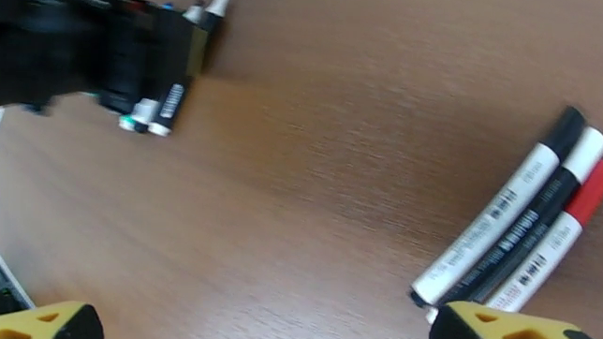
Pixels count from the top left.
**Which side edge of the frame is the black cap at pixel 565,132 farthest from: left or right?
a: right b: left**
b

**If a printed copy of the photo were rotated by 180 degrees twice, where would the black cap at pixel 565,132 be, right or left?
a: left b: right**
b

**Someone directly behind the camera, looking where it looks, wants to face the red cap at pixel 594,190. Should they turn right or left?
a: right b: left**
a

